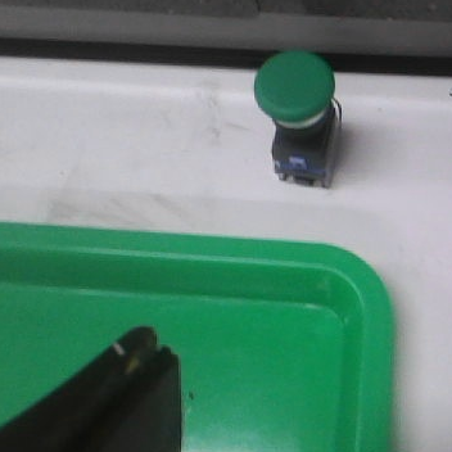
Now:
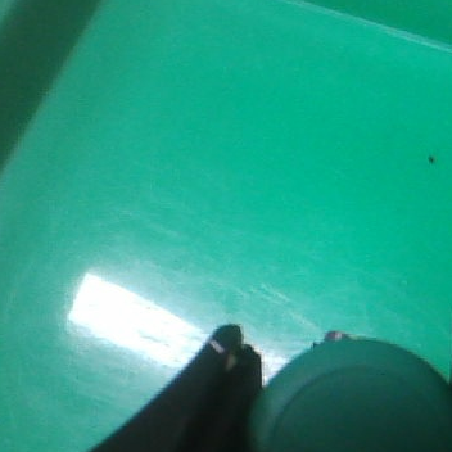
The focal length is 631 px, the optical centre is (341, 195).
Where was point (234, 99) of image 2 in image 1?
[36, 380]
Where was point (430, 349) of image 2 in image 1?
out of view
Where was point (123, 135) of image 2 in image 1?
out of view
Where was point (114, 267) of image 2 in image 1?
out of view
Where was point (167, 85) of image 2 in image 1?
out of view
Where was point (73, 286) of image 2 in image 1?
out of view
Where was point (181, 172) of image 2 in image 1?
out of view
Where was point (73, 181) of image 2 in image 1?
out of view
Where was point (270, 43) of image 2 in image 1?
[59, 325]
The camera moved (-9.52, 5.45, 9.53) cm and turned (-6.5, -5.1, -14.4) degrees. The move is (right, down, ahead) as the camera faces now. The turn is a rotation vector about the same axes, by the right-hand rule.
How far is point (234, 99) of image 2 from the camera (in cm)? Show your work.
In image 1: (36, 380)
Lens distortion: small
With the camera's turn undone = (36, 380) rotated by (6.5, 5.1, 14.4) degrees = (82, 230)
Parallax in x = 82 − 234 = -152 px
Pixels from centre = 82 − 341 = -259 px
Depth = (focal length × move right − pixels from centre × move ahead) / parallax = (631 × (-9.52) − (-259) × 9.53) / (-152) = (-6007.12 − (-2468.27)) / (-152) = -3538.85 / (-152) = 23.3 cm
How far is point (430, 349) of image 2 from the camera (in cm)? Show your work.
In image 1: out of view, so can't triangulate
Depth ≈ 20.8 cm
